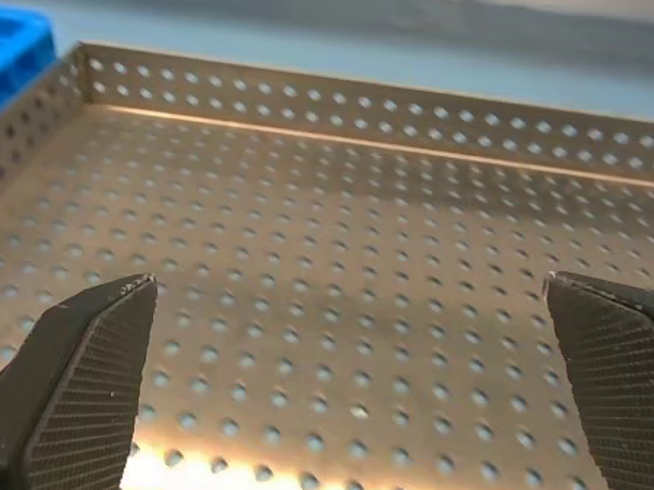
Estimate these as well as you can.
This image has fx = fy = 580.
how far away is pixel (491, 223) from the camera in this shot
13.5 inches

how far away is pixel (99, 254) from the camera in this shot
11.1 inches

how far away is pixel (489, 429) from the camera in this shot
9.7 inches

